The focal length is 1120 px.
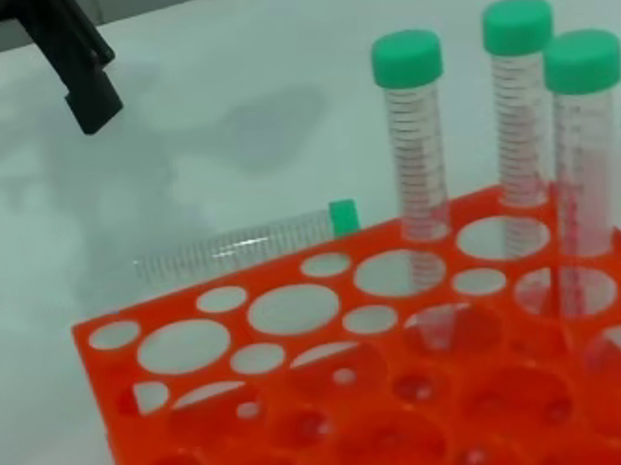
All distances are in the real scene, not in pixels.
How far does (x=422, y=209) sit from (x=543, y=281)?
0.047 m

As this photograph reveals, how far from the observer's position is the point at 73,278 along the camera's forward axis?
52.1 cm

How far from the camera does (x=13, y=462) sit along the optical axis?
41.6 cm

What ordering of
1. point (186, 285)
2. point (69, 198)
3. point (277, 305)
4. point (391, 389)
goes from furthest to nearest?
point (69, 198), point (186, 285), point (277, 305), point (391, 389)

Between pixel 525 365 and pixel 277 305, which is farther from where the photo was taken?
pixel 277 305

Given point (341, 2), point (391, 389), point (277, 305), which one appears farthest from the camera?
point (341, 2)

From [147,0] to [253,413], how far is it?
5.325 feet

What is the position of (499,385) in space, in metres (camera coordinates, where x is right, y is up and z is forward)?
(0.055, -0.045, 0.331)

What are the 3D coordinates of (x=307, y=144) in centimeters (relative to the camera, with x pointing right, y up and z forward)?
(-0.2, 4.7, 60.9)

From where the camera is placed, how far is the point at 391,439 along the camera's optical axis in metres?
0.324

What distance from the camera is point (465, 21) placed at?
2.374 ft

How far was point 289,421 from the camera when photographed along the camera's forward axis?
33.2cm

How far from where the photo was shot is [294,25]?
2.483 feet

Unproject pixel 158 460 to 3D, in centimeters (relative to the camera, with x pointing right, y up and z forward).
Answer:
(-4.4, -6.6, 32.1)

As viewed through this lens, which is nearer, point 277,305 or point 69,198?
point 277,305

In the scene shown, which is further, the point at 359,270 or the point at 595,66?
the point at 359,270

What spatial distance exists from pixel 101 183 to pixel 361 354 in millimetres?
287

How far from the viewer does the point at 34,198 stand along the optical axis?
0.595 meters

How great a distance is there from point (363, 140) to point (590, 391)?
305 mm

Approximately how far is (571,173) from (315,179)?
0.231m

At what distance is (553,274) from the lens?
372 mm

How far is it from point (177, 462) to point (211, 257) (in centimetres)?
20.8

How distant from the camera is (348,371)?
1.139 feet
